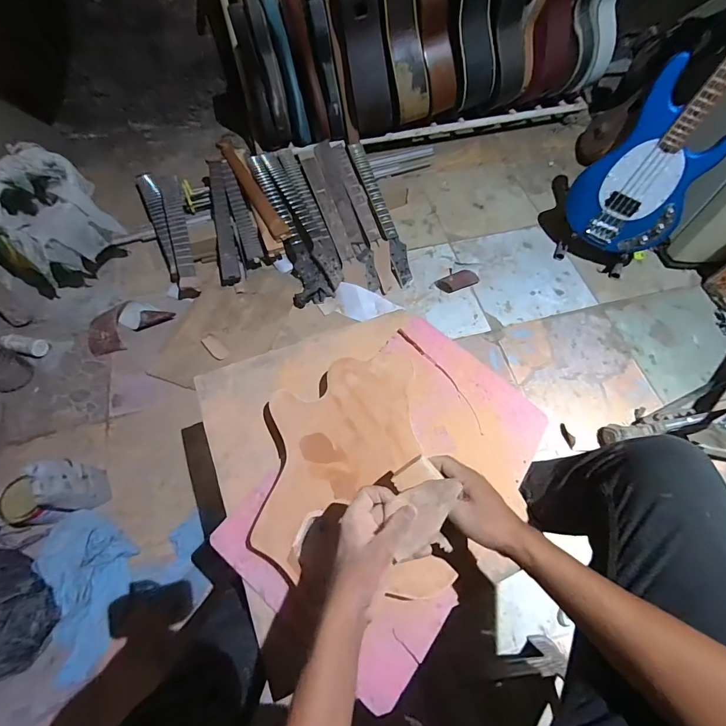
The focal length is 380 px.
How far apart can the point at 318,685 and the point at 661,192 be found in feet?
4.65

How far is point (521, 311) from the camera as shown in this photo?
124.0 cm

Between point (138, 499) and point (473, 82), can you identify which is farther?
point (473, 82)

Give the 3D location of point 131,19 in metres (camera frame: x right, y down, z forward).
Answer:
(-0.872, -1.296, 1.409)

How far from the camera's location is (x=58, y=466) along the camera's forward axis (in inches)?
33.86

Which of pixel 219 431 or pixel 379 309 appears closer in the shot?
pixel 219 431

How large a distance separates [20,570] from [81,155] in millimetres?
1584

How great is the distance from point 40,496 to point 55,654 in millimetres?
356

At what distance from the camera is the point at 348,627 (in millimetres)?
366

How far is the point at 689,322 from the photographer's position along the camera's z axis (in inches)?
48.92

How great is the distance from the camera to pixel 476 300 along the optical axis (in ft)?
4.12

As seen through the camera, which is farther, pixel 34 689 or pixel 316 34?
pixel 316 34

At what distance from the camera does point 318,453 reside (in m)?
0.60

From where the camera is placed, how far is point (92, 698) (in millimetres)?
829

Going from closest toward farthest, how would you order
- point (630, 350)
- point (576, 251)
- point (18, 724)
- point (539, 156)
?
point (18, 724)
point (630, 350)
point (576, 251)
point (539, 156)

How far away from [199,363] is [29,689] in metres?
0.80

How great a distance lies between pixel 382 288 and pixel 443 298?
0.686 feet

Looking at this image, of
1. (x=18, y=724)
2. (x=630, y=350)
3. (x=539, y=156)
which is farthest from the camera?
(x=539, y=156)

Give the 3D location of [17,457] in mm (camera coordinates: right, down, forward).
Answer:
(-984, 270, 1089)

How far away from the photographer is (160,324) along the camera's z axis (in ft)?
3.96

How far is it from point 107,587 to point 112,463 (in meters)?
0.30

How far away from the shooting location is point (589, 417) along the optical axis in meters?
1.08

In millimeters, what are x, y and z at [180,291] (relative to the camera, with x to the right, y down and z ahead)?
(-611, -241, 1265)
